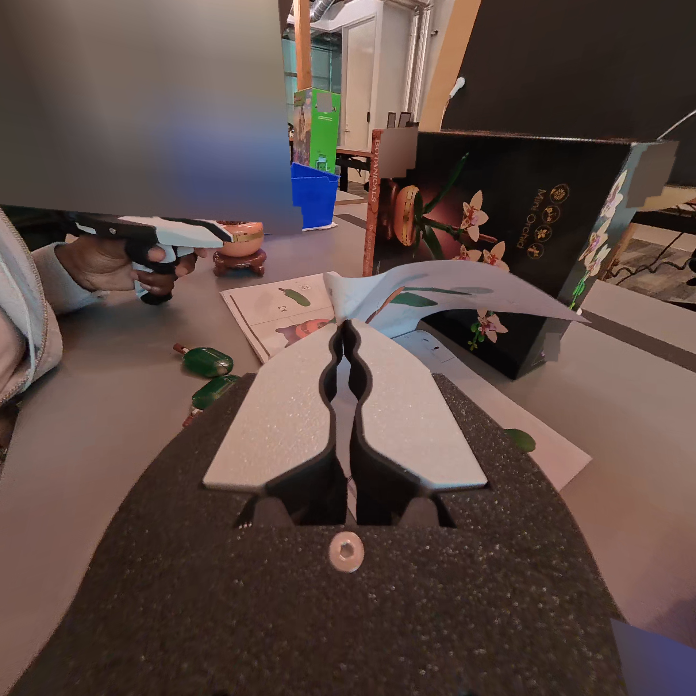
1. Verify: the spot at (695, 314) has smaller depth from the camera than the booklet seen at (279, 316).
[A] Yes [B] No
B
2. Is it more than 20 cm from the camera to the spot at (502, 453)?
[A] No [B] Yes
A
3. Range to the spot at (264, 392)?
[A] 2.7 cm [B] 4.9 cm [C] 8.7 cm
C
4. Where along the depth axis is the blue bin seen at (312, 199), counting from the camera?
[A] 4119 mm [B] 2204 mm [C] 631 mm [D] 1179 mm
C
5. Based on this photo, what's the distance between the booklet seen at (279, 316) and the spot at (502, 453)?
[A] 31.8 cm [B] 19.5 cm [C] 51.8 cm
A
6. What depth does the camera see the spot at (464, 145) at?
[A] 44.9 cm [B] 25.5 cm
B
